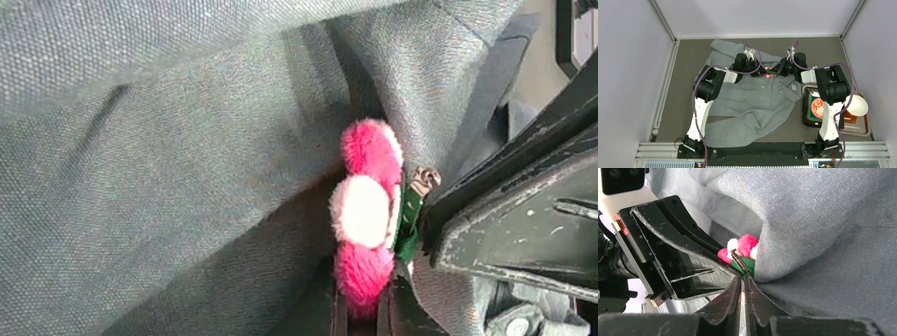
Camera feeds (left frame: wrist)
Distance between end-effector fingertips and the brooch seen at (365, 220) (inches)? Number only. 1.4
